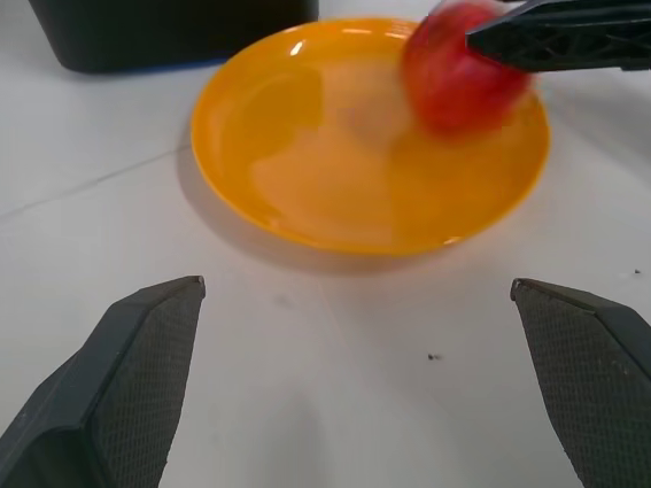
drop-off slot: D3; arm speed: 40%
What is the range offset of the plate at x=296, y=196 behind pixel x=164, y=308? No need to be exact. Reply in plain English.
I'd say 163 millimetres.
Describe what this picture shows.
A dark gripper at the upper right holds a red, apple-like object over an orange plate on a white surface, with another gripper's two dark jaws in the foreground and a black object at the back.
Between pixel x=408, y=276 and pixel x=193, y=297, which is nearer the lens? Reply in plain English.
Pixel x=193, y=297 is nearer the lens.
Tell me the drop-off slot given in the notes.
Slot D3
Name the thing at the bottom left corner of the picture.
It is a dark gripper jaw with a textured inner face.
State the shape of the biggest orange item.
It is round, with a raised rim.
